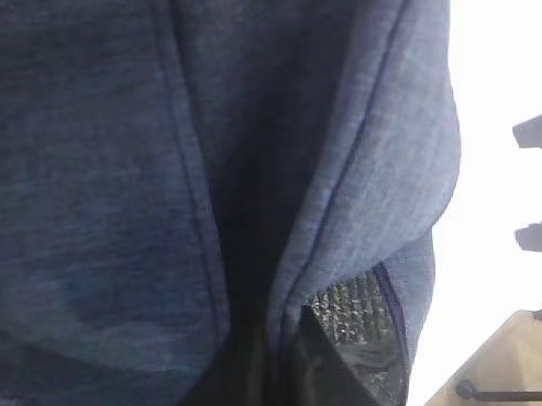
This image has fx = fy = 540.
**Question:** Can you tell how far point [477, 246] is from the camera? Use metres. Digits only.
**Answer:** 0.492

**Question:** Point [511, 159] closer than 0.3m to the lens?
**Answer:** No

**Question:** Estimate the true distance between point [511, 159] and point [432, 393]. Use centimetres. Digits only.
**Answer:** 23.0

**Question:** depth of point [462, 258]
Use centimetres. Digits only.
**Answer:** 47.9

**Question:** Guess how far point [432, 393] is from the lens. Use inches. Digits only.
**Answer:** 17.8

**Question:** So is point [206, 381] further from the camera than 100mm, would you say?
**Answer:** No

